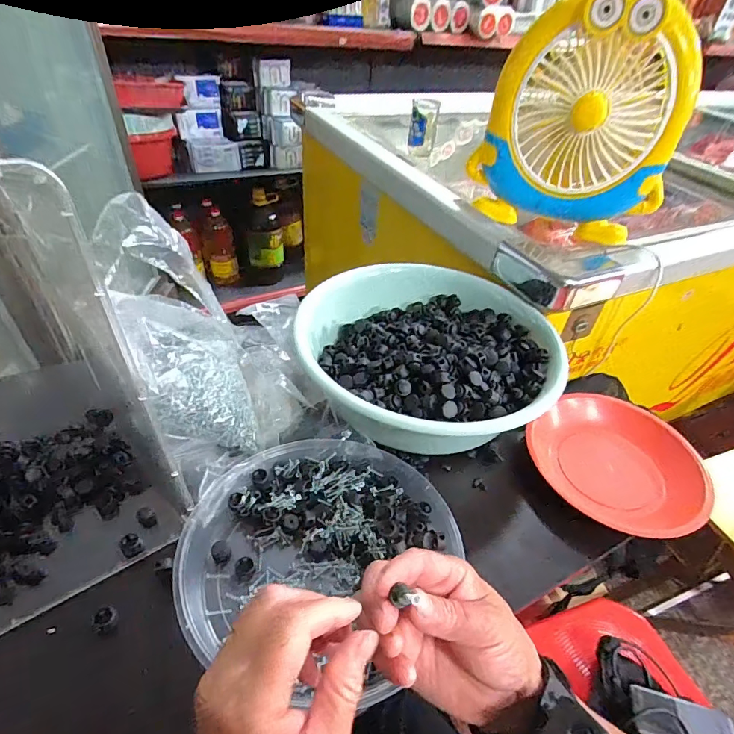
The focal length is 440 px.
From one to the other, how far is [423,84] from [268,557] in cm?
208.6

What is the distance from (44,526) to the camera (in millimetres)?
376

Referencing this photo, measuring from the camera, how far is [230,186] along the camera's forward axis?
71.70 inches

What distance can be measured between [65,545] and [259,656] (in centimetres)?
30.5

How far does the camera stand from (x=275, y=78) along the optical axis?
175.9cm

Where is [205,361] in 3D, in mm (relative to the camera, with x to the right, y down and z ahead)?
(-155, -2, 427)

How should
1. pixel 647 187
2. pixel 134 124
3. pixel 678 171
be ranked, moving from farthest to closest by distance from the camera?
pixel 134 124
pixel 678 171
pixel 647 187

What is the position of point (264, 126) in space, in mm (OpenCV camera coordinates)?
(-387, -886, 1792)

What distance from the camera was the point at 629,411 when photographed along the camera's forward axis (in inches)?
21.13

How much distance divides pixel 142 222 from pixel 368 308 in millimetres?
296

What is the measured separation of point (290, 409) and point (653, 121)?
578mm

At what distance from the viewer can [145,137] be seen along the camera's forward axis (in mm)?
1574

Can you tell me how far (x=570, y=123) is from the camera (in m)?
0.62

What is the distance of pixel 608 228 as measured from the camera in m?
0.67

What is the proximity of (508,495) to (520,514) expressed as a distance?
2.4cm

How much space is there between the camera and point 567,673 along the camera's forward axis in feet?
2.02

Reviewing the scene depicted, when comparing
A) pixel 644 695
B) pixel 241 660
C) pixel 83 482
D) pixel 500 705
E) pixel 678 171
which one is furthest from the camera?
pixel 678 171

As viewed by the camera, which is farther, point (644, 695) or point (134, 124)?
point (134, 124)

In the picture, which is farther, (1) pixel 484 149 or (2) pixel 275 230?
(2) pixel 275 230

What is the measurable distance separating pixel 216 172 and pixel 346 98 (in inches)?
26.76

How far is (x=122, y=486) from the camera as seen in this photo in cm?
42.2

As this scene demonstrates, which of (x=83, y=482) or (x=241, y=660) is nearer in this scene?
(x=241, y=660)

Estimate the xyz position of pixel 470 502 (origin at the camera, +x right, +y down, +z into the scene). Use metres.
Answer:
(0.110, 0.146, 0.448)
